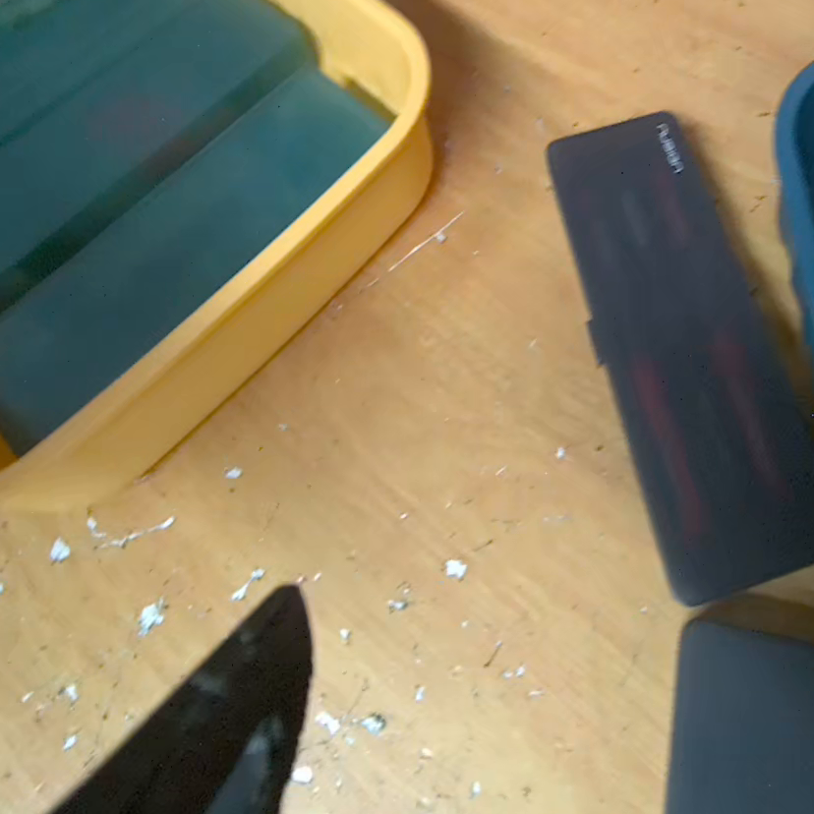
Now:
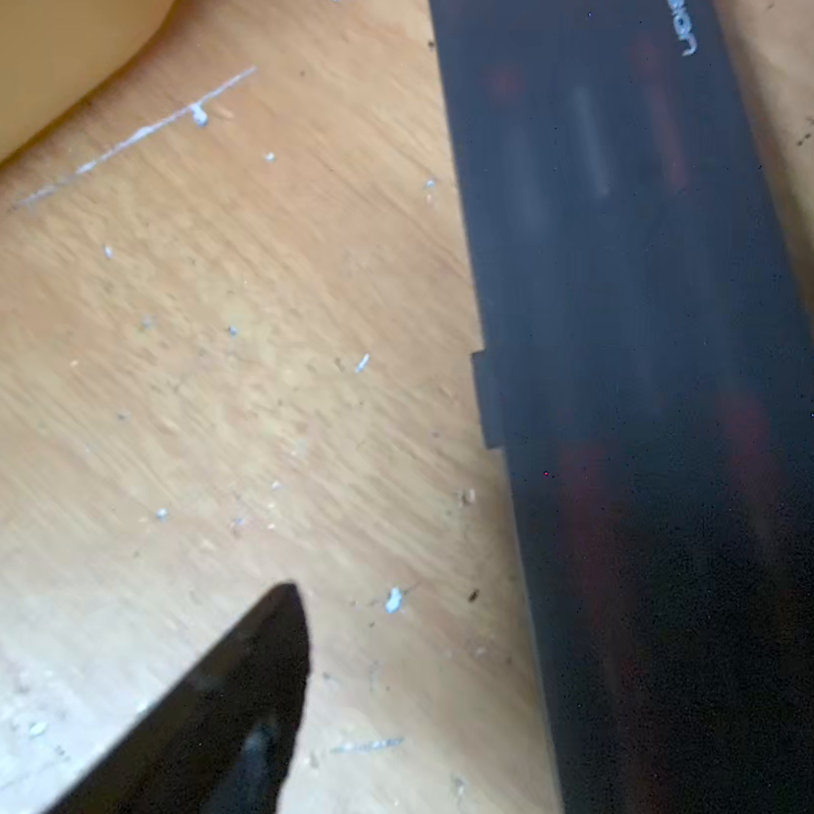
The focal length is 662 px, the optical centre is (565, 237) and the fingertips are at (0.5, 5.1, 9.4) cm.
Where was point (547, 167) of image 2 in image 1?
[614, 235]
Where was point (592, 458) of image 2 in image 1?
[650, 365]
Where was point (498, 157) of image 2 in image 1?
[590, 233]
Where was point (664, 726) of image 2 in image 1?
[700, 493]
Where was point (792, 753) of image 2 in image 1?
[764, 496]
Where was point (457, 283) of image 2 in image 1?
[575, 300]
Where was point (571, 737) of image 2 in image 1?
[655, 505]
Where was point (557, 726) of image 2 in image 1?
[648, 501]
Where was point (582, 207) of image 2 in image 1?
[633, 252]
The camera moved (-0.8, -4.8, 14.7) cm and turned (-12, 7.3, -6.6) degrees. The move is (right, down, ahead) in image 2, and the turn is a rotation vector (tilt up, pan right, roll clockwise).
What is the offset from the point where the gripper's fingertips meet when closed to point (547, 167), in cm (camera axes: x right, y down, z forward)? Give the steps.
In image 1: (614, 235)
Lens distortion: small
Without the rotation = (614, 235) rotated by (12, -7.3, 6.6) degrees = (538, 95)
Shift in y = 95 - 167 = -72 px
Pixels from centre = 95 - 237 = -142 px
Depth = (focal length × move down - pixels from centre × move ahead) / shift = (662 × (-4.8) - (-142) × 14.7) / (-72) = (-3177.6 - (-2087.4)) / (-72) = -1090.2 / (-72) = 15.1 cm
Right of the camera = (x - centre x) × depth / focal length = (547 - 565) × 15.1 / 662 = -0.4 cm
Down from the camera = (y - centre y) × depth / focal length = (167 - 237) × 15.1 / 662 = -1.6 cm
Offset = (right, down, depth) - fingertips = (-0.4, -1.6, 15.1) - (0.5, 5.1, 9.4) = (-0.9, -6.7, 5.7) cm
Would the fingertips close on that exact spot? no
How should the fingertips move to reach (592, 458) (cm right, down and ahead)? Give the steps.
In image 1: (650, 365)
Lens distortion: small
Without the rotation = (650, 365) rotated by (12, -7.3, 6.6) degrees = (557, 228)
Shift in y = 228 - 458 = -230 px
Pixels from centre = 228 - 237 = -9 px
Depth = (focal length × move down - pixels from centre × move ahead) / shift = (662 × (-4.8) - (-9) × 14.7) / (-230) = (-3177.6 - (-132.3)) / (-230) = -3045.3 / (-230) = 13.2 cm
Right of the camera ≈ 0.5 cm
Down from the camera ≈ 4.1 cm
Offset = (right, down, depth) - fingertips = (0.5, 4.1, 13.2) - (0.5, 5.1, 9.4) = (0.0, -1.0, 3.8) cm
Would the fingertips close on that exact spot? no
